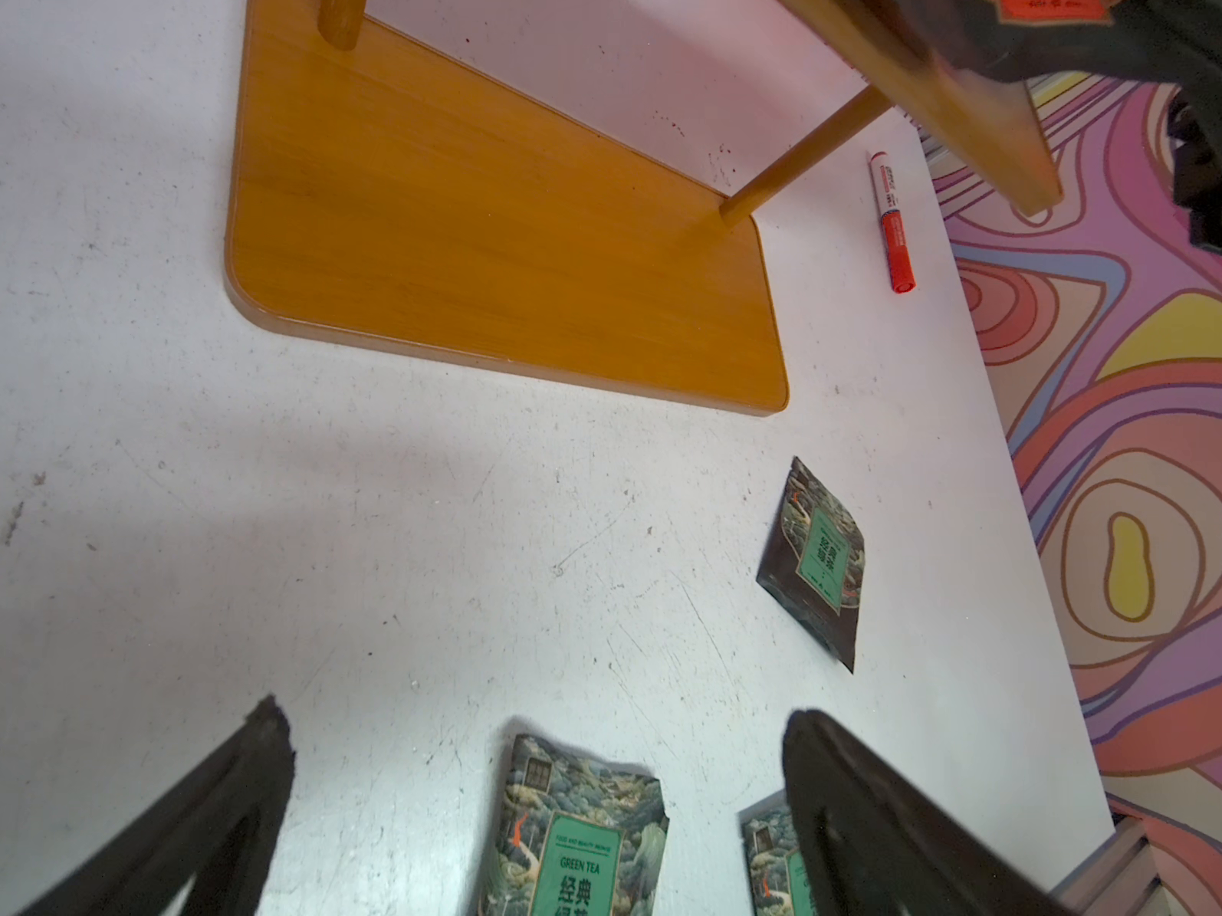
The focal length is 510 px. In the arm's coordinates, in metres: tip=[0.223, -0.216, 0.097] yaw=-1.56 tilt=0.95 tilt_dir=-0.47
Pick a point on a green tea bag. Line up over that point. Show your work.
Green tea bag: pixel (576, 847)
Spot straight below the gripper: (393, 699)
Gap right in the picture ≈ 0.066 m
Gap up in the picture ≈ -0.048 m
Picture right, in the arm's axes = (cos(yaw), sin(yaw)) = (cos(-1.56), sin(-1.56)) = (0.011, -1.000)
Picture up, in the arm's axes = (-sin(yaw), cos(yaw)) = (1.000, 0.011)
Move = gap right × picture right + gap up × picture up = 0.066 × (0.011, -1.000) + (-0.048) × (1.000, 0.011) = (-0.047, -0.067) m
New position = tip + move = (0.223, -0.216) + (-0.047, -0.067) = (0.176, -0.283) m
Distance to move = √((-0.047)² + (-0.067)²) = 0.082 m
Lined up to begin with (within 0.02 m)? 0.082 ≥ 0.02, so no
